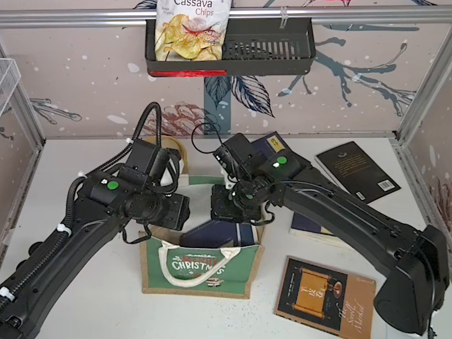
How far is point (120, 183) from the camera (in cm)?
55.6
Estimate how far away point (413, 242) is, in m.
0.500
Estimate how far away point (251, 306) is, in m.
0.884
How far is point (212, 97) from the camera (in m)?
1.174
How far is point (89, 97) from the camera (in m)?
1.156
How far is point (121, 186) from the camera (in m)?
0.550
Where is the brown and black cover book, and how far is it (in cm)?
(323, 297), 87.9 cm
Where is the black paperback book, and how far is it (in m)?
(349, 159), 1.150 m
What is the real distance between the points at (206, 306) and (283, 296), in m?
0.181
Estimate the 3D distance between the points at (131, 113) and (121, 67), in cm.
17.6
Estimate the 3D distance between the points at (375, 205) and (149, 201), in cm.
70.8
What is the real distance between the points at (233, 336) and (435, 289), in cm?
46.4
